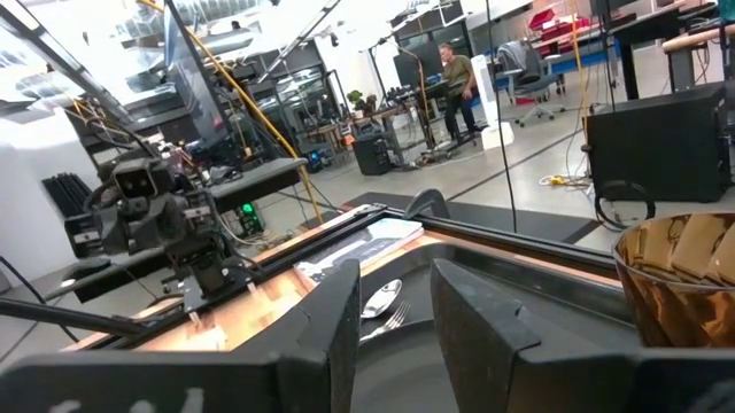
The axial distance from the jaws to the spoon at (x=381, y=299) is 32.2 centimeters.
